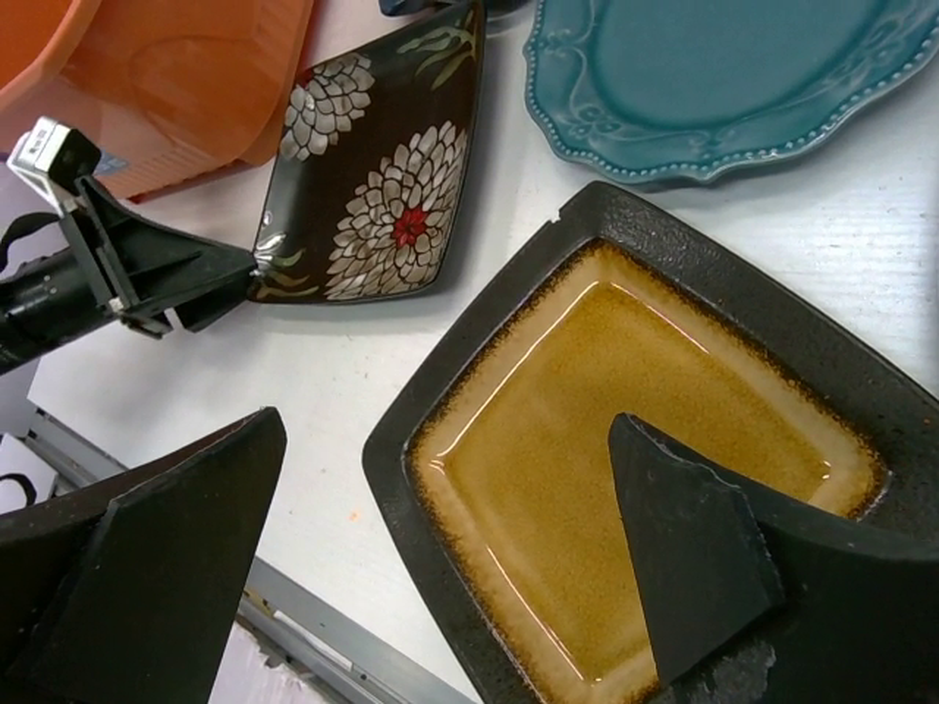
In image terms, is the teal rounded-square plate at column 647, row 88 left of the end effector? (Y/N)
N
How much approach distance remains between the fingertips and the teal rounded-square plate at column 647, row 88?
0.201 metres
